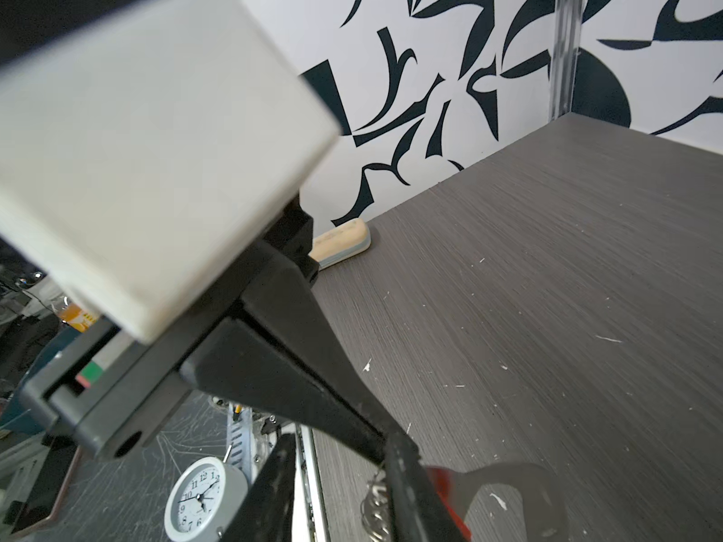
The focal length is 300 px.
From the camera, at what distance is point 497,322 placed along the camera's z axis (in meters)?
0.43

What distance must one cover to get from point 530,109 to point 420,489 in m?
0.87

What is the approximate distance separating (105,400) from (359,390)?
0.07 metres

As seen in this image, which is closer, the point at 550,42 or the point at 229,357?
the point at 229,357

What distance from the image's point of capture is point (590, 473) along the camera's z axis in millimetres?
296

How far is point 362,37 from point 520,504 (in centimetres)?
67.9

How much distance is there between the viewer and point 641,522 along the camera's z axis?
0.875 ft

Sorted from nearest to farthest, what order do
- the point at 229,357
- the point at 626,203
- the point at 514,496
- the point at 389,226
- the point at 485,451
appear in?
the point at 229,357 → the point at 514,496 → the point at 485,451 → the point at 626,203 → the point at 389,226

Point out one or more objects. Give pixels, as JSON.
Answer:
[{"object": "red key tag", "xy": [445, 488]}]

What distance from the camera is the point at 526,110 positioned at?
73.9cm

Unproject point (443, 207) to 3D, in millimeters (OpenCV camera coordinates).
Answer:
(162, -120, 631)

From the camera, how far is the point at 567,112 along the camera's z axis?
2.410 ft

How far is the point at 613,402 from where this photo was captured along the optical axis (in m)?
0.33

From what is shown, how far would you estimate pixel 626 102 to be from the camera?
2.034ft

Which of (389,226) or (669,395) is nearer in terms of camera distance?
(669,395)

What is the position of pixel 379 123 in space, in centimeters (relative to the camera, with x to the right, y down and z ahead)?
(3.5, -29.6, 65.5)

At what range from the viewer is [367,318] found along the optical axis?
1.651 ft

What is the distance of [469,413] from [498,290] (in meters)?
0.18
